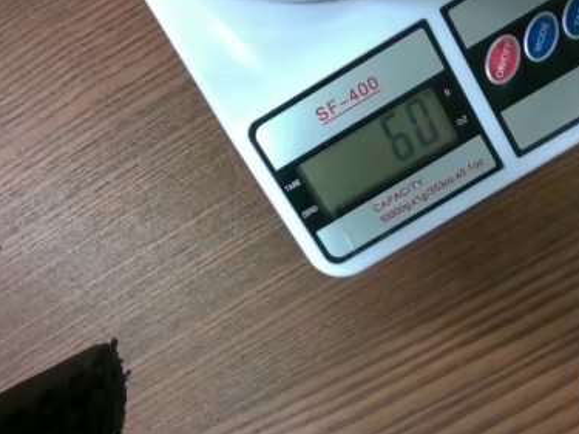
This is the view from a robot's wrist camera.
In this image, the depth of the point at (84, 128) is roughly 197 mm.
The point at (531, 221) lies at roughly 174 mm from the camera.
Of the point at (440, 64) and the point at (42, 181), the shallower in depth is the point at (440, 64).
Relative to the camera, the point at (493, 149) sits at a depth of 157 mm.
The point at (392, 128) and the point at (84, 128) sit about 114 mm from each other.
